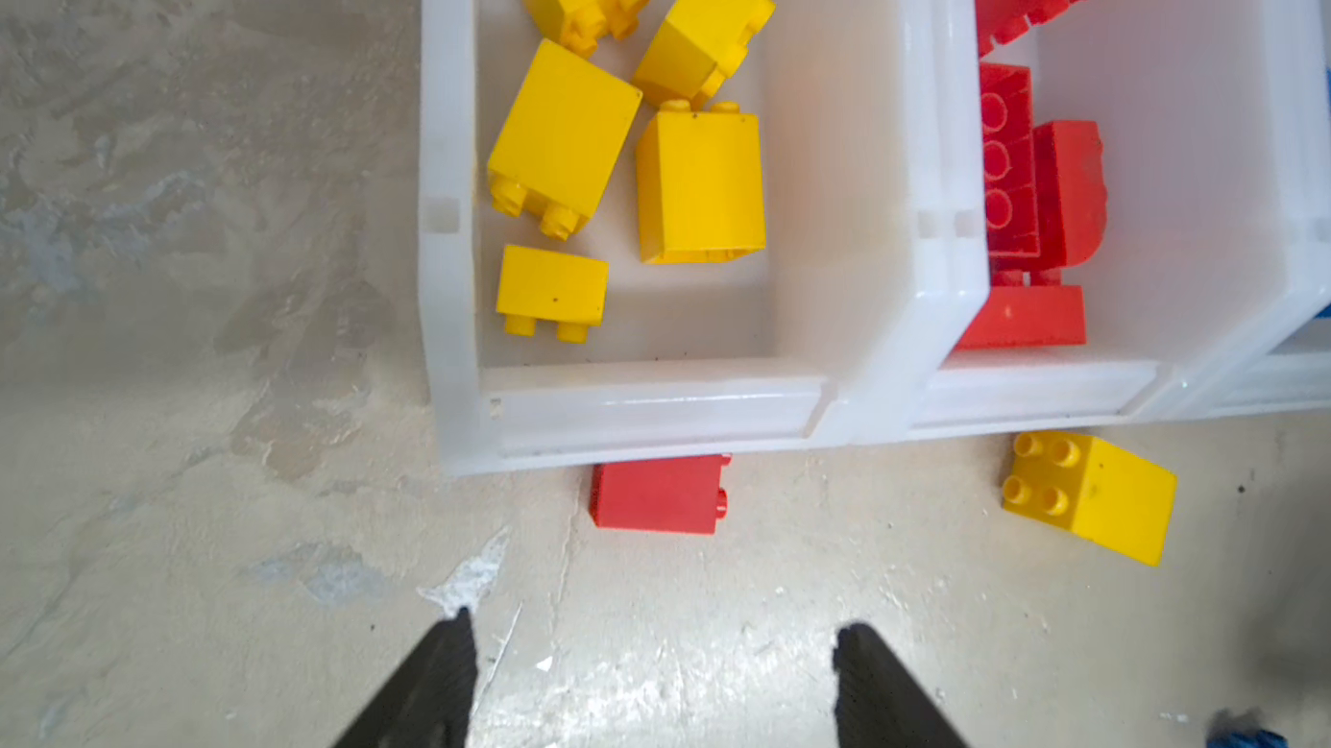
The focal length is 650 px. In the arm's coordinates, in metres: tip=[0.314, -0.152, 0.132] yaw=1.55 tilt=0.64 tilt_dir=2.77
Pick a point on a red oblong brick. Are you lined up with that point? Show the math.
Red oblong brick: at (658, 497)
Spot straight below the gripper: (576, 516)
Error right in the picture ~ 0.023 m
Error up in the picture ~ 0.007 m
Picture right, in the arm's axes = (cos(yaw), sin(yaw)) = (cos(1.55), sin(1.55)) = (0.021, 1.000)
Picture up, in the arm's axes = (-sin(yaw), cos(yaw)) = (-1.000, 0.021)
Move = error right * picture right + error up * picture up = 0.023 * (0.021, 1.000) + 0.007 * (-1.000, 0.021) = (-0.007, 0.023) m
Goal = tip + move = (0.314, -0.152) + (-0.007, 0.023) = (0.307, -0.129) m
Distance to move = sqrt((-0.007)**2 + 0.023**2) = 0.024 m
Lined up (within 0.02 m)? 0.024 >= 0.02, so no
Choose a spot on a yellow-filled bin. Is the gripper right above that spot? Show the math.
Yellow-filled bin: at (451, 36)
Spot straight below the gripper: (576, 516)
Error right in the picture ~ -0.036 m
Error up in the picture ~ 0.105 m
Picture right, in the arm's axes = (cos(yaw), sin(yaw)) = (cos(1.55), sin(1.55)) = (0.021, 1.000)
Picture up, in the arm's axes = (-sin(yaw), cos(yaw)) = (-1.000, 0.021)
Move = error right * picture right + error up * picture up = -0.036 * (0.021, 1.000) + 0.105 * (-1.000, 0.021) = (-0.106, -0.034) m
Goal = tip + move = (0.314, -0.152) + (-0.106, -0.034) = (0.208, -0.186) m
Distance to move = sqrt((-0.106)**2 + (-0.034)**2) = 0.111 m
Lined up (within 0.02 m)? 0.111 >= 0.02, so no
